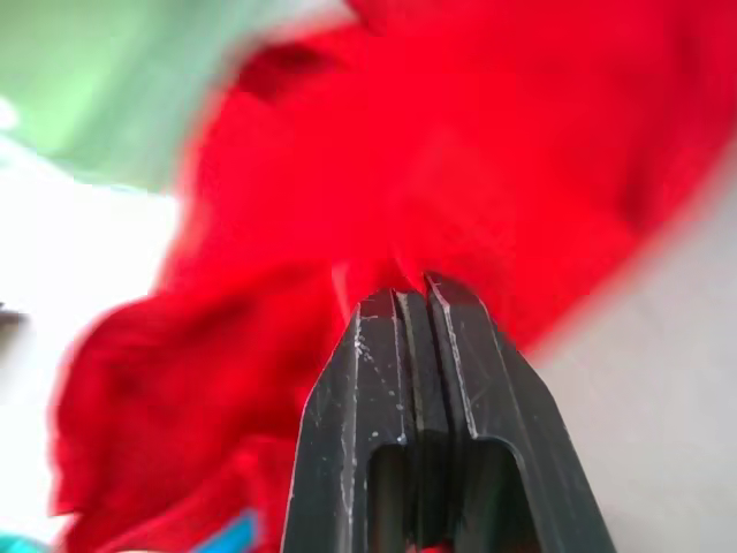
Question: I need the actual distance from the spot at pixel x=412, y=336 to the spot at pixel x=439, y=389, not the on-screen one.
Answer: 0.011 metres.

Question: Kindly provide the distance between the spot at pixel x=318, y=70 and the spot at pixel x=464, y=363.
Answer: 0.212 metres.

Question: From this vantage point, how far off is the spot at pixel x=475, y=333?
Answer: 0.068 metres.

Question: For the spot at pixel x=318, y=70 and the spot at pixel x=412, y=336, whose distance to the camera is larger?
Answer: The spot at pixel x=318, y=70.

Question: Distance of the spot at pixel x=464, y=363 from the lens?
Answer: 0.063 metres.

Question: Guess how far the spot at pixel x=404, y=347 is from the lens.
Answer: 0.067 metres.

